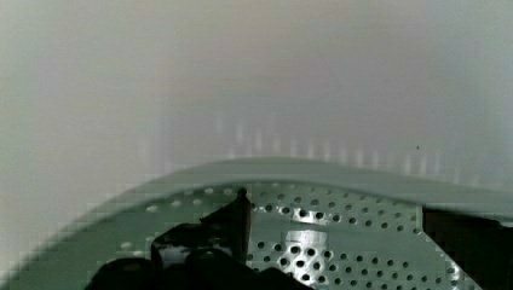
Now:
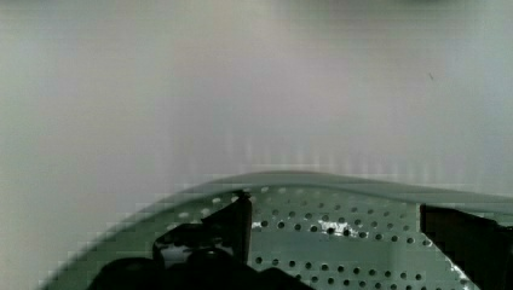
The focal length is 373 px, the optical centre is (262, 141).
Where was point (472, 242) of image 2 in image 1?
on the gripper
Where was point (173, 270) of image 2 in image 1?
on the gripper
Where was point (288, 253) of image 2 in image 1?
out of view
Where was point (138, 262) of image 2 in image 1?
on the gripper
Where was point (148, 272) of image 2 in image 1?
on the gripper
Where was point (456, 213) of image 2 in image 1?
on the gripper
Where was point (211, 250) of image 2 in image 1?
on the gripper
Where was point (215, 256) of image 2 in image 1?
on the gripper
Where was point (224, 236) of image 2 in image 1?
on the gripper
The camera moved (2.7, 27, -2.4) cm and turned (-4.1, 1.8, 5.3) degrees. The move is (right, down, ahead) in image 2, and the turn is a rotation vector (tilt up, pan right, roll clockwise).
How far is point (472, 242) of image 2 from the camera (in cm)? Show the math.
Same point in image 1: it moves with the camera, so can't triangulate
Depth ≈ 13.3 cm
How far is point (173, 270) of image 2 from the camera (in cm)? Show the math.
Same point in image 1: it moves with the camera, so can't triangulate
Depth ≈ 10.5 cm
